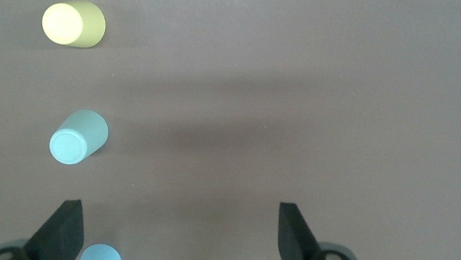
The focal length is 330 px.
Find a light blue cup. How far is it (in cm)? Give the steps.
Position in the image: (82, 134)
Edges: (57, 159), (100, 115)
Size in pixels = √((100 − 57)² + (159 − 115)²) = 62 px
Physical size ≈ 9.9 cm
Depth = focal length × physical size ÷ size in pixels = 330 × 9.9 ÷ 62 = 52.7 cm
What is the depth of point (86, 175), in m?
0.591
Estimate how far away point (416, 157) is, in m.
0.588
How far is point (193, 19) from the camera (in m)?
0.543
